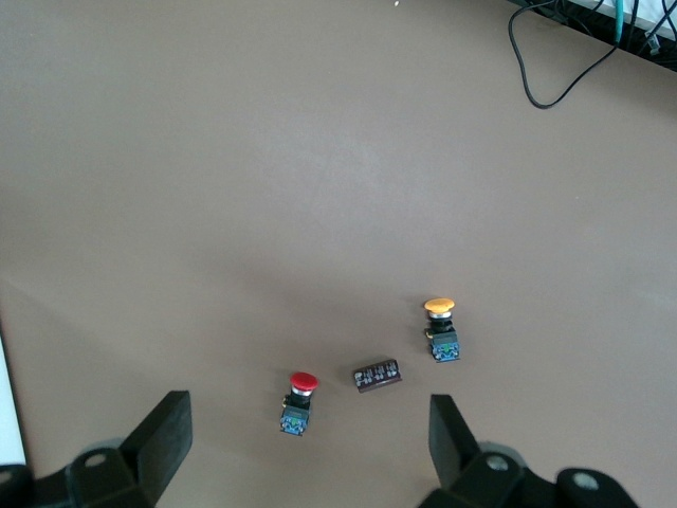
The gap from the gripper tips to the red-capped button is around 16 inches.
